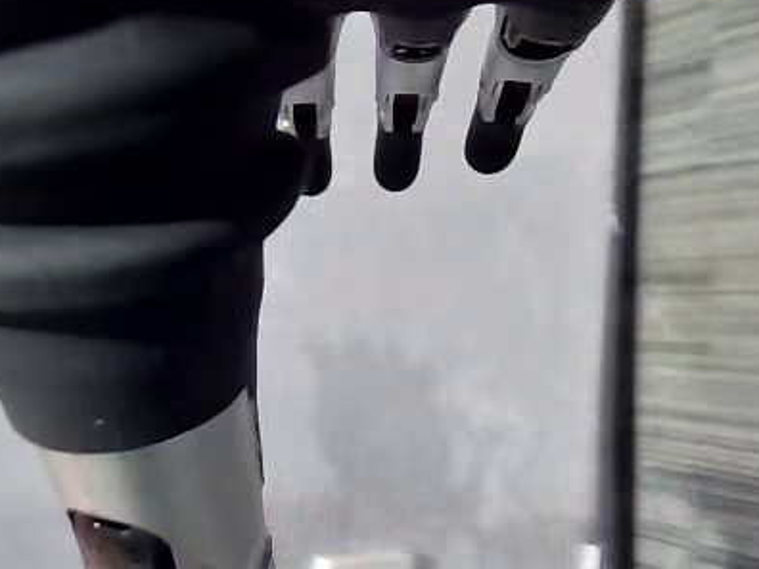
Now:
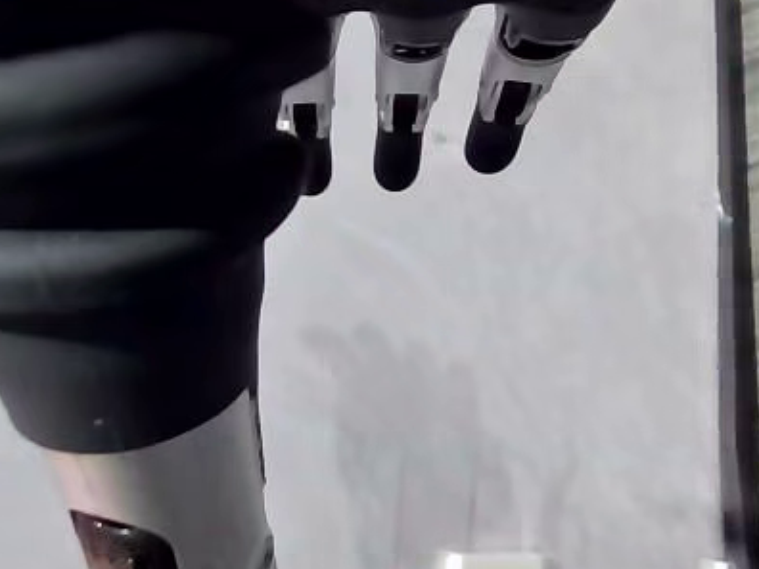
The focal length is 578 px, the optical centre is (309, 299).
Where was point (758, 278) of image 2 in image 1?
[641, 284]
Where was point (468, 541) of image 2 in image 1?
[343, 544]
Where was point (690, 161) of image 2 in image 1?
[589, 171]
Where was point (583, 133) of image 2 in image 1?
hidden
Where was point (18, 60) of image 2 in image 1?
on the gripper
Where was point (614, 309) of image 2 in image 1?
[501, 317]
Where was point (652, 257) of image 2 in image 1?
[543, 266]
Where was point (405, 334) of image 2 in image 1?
[281, 354]
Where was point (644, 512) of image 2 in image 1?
[520, 505]
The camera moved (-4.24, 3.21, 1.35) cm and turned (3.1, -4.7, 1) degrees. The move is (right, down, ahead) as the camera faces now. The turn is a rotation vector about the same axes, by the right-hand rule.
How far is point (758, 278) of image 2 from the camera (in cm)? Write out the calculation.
Same point in image 1: (641, 284)
Lens distortion: small
Corrected for the turn = (641, 284) rotated by (-3.1, 4.7, -1) degrees = (707, 309)
Shift in x = 707 - 758 = -51 px
Pixels from centre = 707 - 309 = 398 px
Depth = (focal length * move right - pixels from centre * move ahead) / shift = (578 * (-4.24) - 398 * 1.35) / (-51) = (-2450.72 - 537.3) / (-51) = -2988.02 / (-51) = 58.6 cm
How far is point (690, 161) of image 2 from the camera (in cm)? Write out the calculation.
Same point in image 1: (589, 171)
Lens distortion: small
Corrected for the turn = (589, 171) rotated by (-3.1, 4.7, -1) degrees = (644, 193)
Shift in x = 644 - 690 = -46 px
Pixels from centre = 644 - 309 = 335 px
Depth = (focal length * move right - pixels from centre * move ahead) / shift = (578 * (-4.24) - 335 * 1.35) / (-46) = (-2450.72 - 452.25) / (-46) = -2902.97 / (-46) = 63.1 cm
